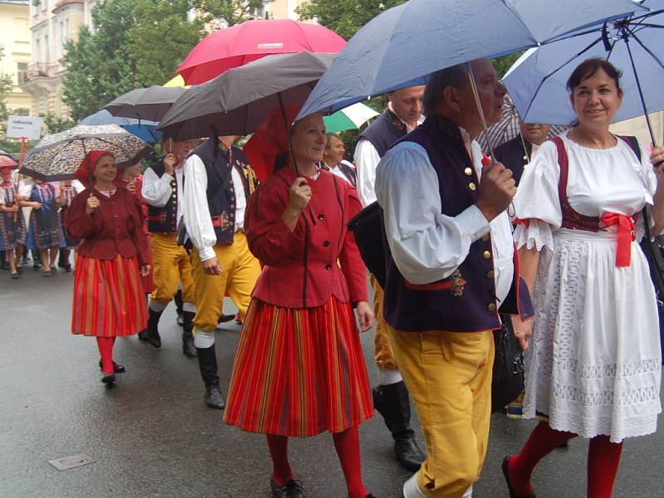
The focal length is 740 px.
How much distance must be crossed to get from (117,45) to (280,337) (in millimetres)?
30435

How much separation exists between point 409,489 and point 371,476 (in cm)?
138

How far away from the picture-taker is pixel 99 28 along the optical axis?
3148cm

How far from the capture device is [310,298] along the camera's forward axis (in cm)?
344

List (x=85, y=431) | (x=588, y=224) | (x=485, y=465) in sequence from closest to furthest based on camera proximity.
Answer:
(x=588, y=224)
(x=485, y=465)
(x=85, y=431)

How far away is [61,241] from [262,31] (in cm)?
1017

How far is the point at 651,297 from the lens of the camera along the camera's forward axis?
313cm

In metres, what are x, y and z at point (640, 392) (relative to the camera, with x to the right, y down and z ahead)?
(1.27, 0.59, 3.05)

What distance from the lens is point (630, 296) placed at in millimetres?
3082

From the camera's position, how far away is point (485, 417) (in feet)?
8.83

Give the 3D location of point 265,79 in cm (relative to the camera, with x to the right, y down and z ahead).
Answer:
(-30, -75, 328)

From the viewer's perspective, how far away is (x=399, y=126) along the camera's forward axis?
422 cm

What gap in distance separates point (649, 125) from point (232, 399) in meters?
2.24

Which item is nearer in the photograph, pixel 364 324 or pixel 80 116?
pixel 364 324

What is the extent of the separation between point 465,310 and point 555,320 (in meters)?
0.88

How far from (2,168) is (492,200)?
41.7 feet

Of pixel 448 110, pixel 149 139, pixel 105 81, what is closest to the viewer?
pixel 448 110

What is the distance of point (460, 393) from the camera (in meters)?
2.55

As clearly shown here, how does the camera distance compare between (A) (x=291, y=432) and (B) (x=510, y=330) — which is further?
(A) (x=291, y=432)

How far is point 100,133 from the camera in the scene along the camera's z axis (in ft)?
19.2

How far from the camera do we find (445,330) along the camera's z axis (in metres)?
2.54

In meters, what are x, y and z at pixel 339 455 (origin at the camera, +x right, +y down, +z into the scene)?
(0.04, 0.98, 3.50)

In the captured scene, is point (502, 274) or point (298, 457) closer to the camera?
point (502, 274)
